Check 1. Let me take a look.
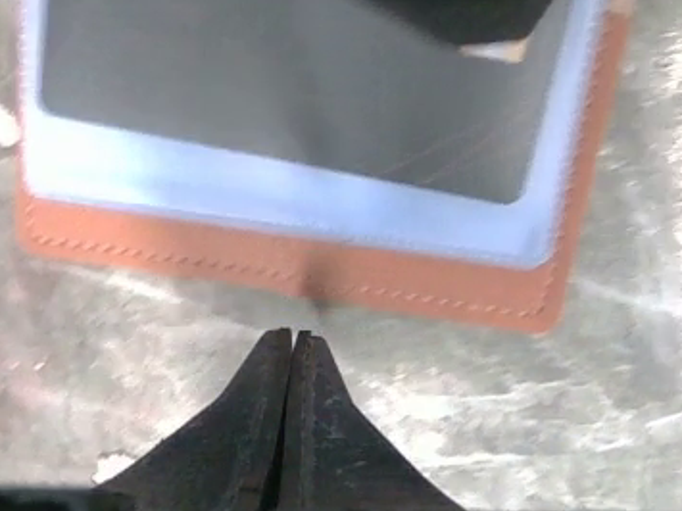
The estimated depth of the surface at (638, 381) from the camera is 16.4 cm.
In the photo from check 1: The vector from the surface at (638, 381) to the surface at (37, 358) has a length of 12.3 cm.
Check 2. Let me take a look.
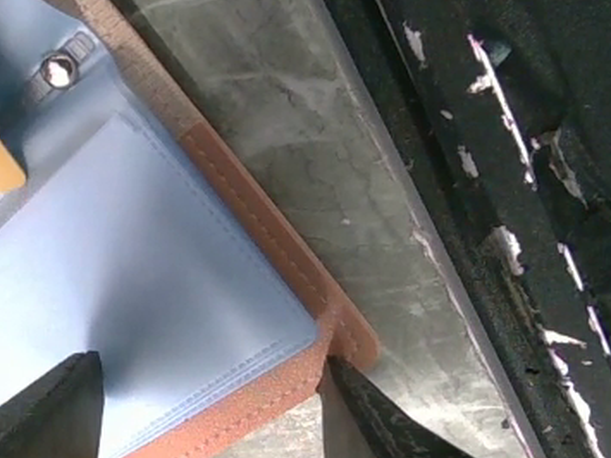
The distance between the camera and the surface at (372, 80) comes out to 13.0 cm.
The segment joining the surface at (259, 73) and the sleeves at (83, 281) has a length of 5.1 cm.
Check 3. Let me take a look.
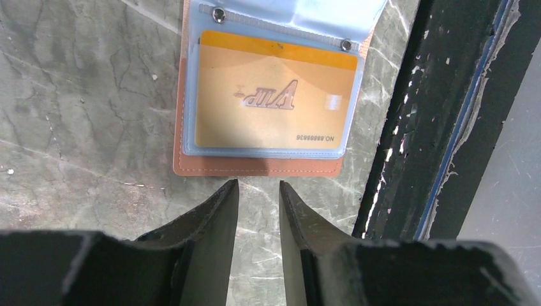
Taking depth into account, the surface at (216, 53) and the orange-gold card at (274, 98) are 3.6 cm apart.
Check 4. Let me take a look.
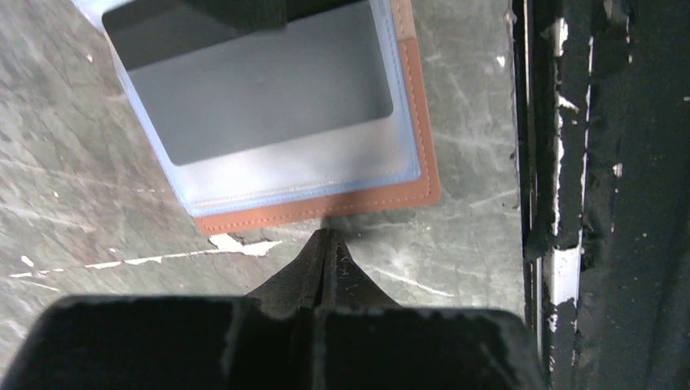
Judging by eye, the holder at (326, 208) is 14.2 cm from the camera.
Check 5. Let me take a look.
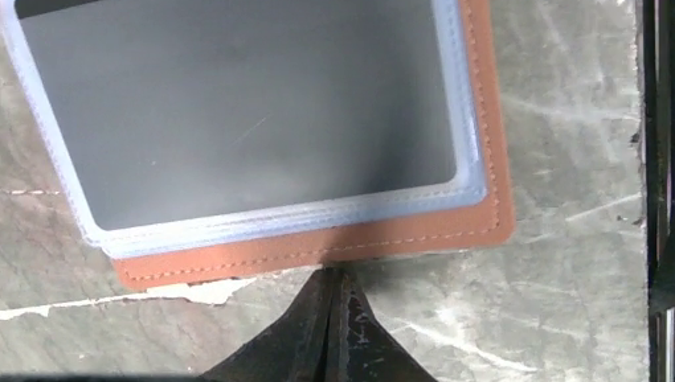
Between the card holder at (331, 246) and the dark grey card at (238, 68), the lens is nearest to the dark grey card.
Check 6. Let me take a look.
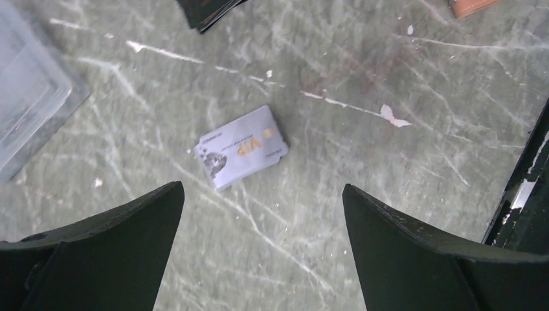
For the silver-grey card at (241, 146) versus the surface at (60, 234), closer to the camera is the surface at (60, 234).
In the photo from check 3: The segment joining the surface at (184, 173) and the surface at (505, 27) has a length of 24.1 cm.
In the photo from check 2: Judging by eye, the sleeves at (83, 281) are 13.9 cm from the camera.
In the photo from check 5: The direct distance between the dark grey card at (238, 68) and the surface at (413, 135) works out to 3.8 cm.
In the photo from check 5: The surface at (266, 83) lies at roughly 11.9 cm from the camera.
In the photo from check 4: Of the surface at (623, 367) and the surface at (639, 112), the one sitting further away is the surface at (623, 367).
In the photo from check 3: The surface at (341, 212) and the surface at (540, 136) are 22.0 cm apart.
